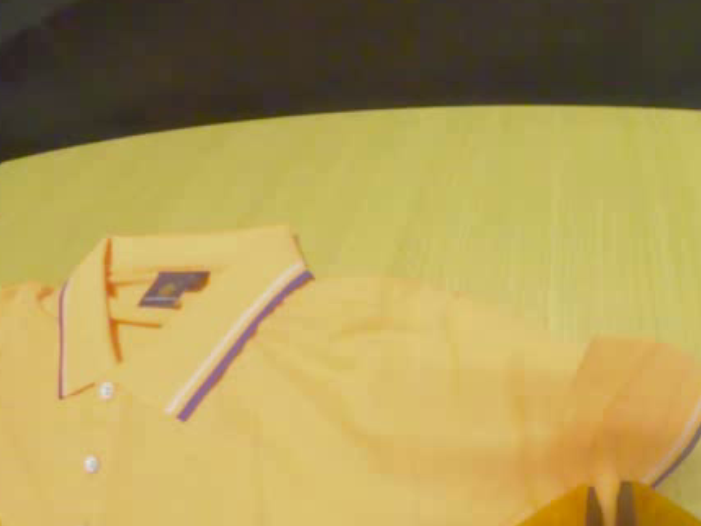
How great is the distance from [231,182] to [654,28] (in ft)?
1.014

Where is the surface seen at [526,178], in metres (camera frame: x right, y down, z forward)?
(0.095, -0.053, 0.272)

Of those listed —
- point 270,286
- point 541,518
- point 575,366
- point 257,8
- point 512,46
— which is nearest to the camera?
point 541,518

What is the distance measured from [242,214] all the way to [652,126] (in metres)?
0.266

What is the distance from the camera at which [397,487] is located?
0.569 feet

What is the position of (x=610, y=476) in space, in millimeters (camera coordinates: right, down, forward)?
(71, 74, 131)

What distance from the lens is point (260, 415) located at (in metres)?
0.212

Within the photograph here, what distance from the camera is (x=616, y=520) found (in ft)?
0.335

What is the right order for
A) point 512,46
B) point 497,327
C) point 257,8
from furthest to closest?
point 257,8
point 512,46
point 497,327

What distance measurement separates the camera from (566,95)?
33.5 centimetres

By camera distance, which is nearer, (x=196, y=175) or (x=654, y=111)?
(x=654, y=111)

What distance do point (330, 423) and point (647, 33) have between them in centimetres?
32.8

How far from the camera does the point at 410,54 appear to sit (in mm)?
357

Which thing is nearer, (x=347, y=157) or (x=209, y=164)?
(x=347, y=157)

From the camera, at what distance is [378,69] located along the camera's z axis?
1.225 ft

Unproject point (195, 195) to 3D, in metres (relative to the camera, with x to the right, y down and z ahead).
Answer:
(-0.114, -0.050, 0.358)

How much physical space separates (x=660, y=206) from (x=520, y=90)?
0.165 metres

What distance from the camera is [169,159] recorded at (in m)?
0.416

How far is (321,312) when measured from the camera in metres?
0.242

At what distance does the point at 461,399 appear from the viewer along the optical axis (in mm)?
190

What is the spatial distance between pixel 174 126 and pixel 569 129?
0.364 meters

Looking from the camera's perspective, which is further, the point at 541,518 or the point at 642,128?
the point at 642,128

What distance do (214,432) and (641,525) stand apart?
0.170 m
